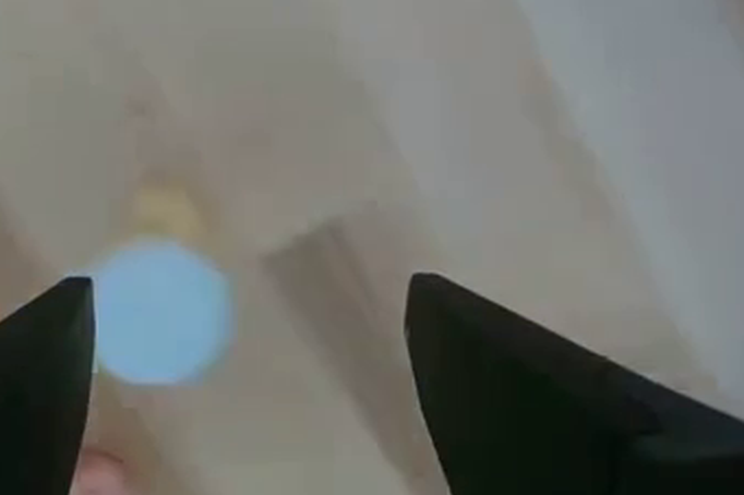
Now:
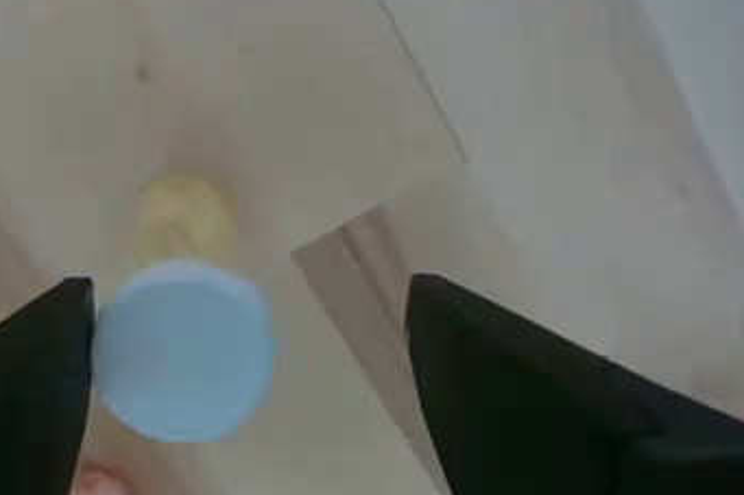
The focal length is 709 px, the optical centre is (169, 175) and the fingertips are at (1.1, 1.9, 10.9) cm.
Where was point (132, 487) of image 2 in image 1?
[126, 466]
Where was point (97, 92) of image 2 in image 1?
[93, 120]
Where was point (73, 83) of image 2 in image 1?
[73, 113]
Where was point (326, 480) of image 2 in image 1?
[292, 455]
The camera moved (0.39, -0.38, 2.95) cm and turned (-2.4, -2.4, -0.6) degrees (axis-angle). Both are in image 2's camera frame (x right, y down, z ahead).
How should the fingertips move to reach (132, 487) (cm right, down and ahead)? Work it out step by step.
Match in image 1: (126, 466)
Lens distortion: small
Without the rotation = (126, 466) rotated by (2.4, 2.4, 0.6) degrees = (153, 431)
Parallax in y = 431 − 487 = -56 px
Pixels from centre = 431 − 175 = 256 px
Depth = (focal length × move down − pixels from centre × move ahead) ÷ parallax = (709 × (-0.38) − 256 × 2.95) ÷ (-56) = (-269.42 − 755.2) ÷ (-56) = -1024.62 ÷ (-56) = 18.3 cm
Right of the camera = (x − centre x) × depth ÷ focal length = (132 − 169) × 18.3 ÷ 709 = -1.0 cm
Down from the camera = (y − centre y) × depth ÷ focal length = (487 − 175) × 18.3 ÷ 709 = 8.1 cm
Offset = (right, down, depth) − fingertips = (-1.0, 8.1, 18.3) − (1.1, 1.9, 10.9) = (-2.1, 6.2, 7.4) cm
Between the fingers? no
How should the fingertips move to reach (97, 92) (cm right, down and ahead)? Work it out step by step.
Match in image 1: (93, 120)
Lens distortion: small
Without the rotation = (93, 120) rotated by (2.4, 2.4, 0.6) degrees = (123, 90)
Parallax in x = 123 − 97 = 26 px
Pixels from centre = 123 − 169 = -46 px
Depth = (focal length × move right − pixels from centre × move ahead) ÷ parallax = (709 × 0.39 − (-46) × 2.95) ÷ 26 = (276.51 − (-135.7)) ÷ 26 = 412.21 ÷ 26 = 15.9 cm
Right of the camera = (x − centre x) × depth ÷ focal length = (97 − 169) × 15.9 ÷ 709 = -1.6 cm
Down from the camera = (y − centre y) × depth ÷ focal length = (92 − 175) × 15.9 ÷ 709 = -1.9 cm
Offset = (right, down, depth) − fingertips = (-1.6, -1.9, 15.9) − (1.1, 1.9, 10.9) = (-2.7, -3.8, 5.0) cm
Between the fingers? no
